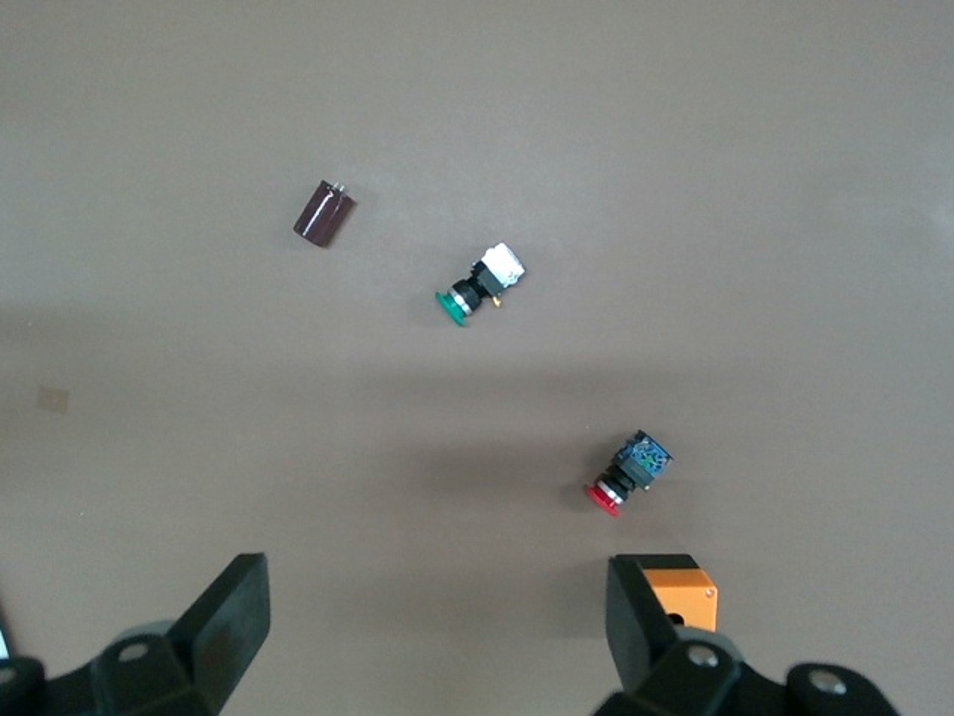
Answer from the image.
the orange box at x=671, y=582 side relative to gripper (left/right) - right
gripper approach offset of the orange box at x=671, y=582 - 13 in
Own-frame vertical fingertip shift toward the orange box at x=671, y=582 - down
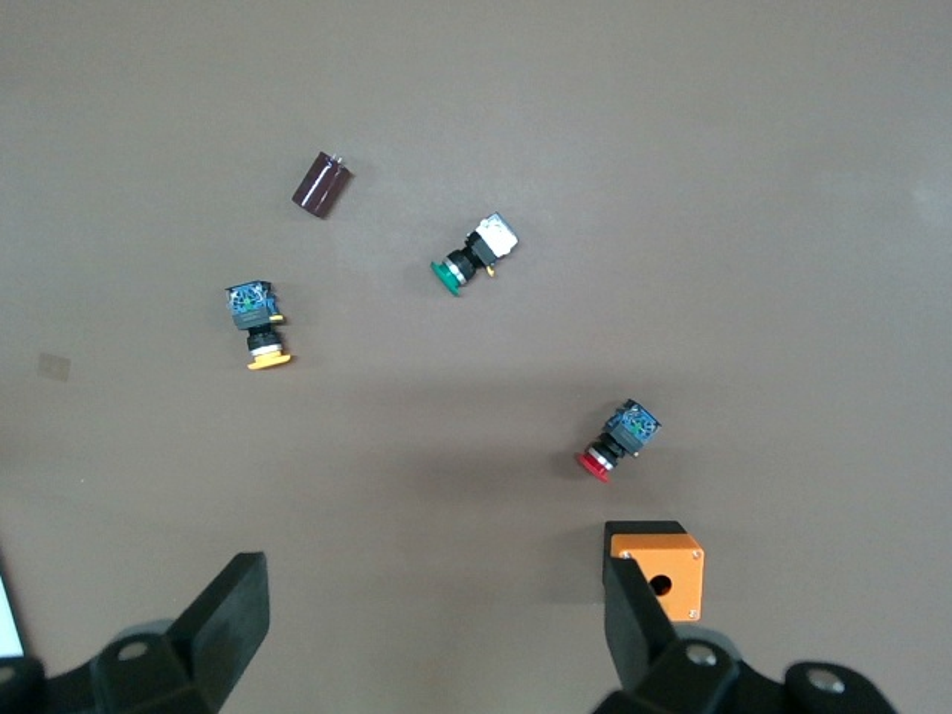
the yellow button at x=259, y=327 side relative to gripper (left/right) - left
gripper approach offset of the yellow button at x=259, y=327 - 15 in
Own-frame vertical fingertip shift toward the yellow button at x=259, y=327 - up
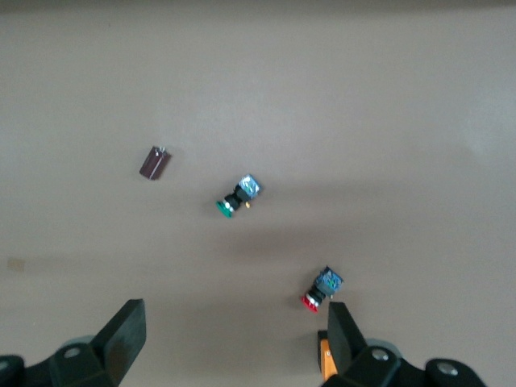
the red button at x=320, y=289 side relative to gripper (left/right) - right
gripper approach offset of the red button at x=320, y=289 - 14 in
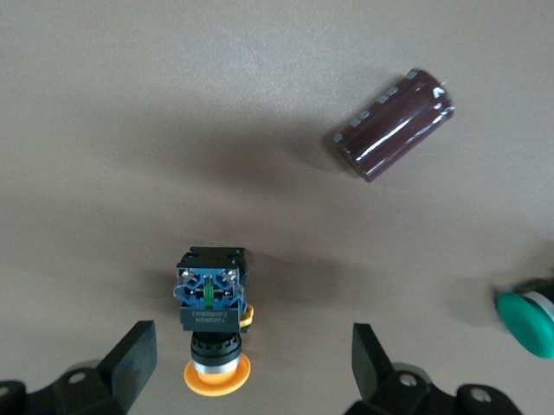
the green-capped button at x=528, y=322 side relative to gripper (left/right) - right
